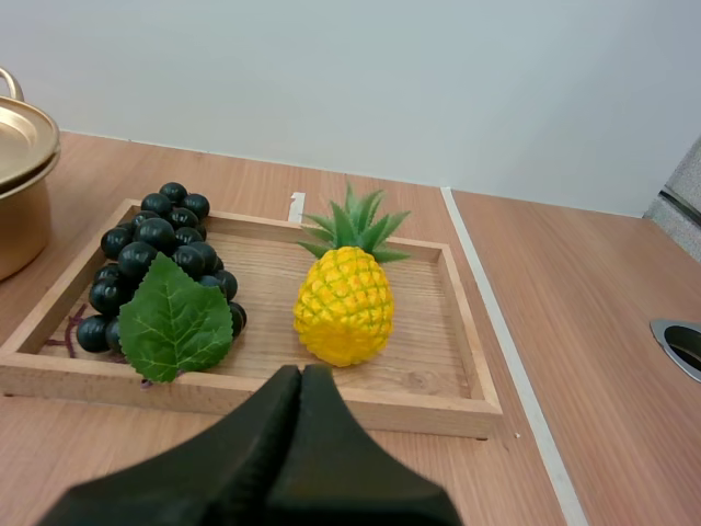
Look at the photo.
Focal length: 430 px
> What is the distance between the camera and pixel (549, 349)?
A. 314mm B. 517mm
A
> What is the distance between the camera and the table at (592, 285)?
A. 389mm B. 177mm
A
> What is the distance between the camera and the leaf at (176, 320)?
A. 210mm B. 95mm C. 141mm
A
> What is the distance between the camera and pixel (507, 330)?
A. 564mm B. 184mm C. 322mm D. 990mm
C
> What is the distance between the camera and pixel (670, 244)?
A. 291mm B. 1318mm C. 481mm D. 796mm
C
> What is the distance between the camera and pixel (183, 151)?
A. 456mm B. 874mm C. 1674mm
A
